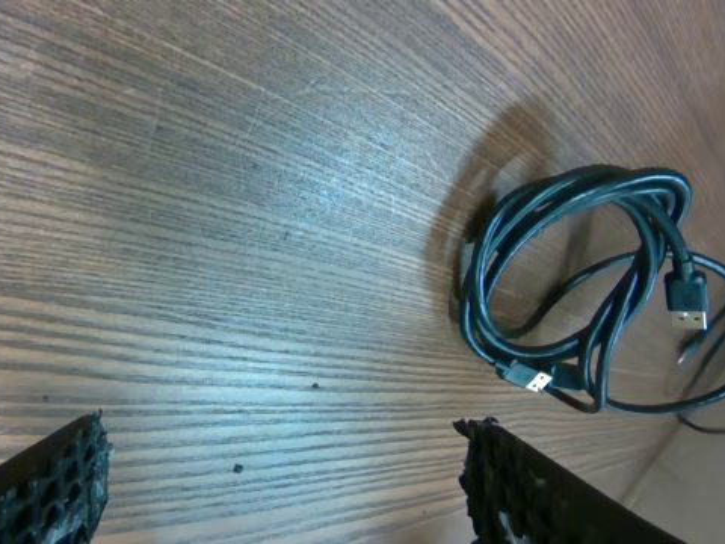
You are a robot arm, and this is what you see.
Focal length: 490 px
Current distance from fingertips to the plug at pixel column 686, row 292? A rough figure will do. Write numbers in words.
Twenty-two centimetres.
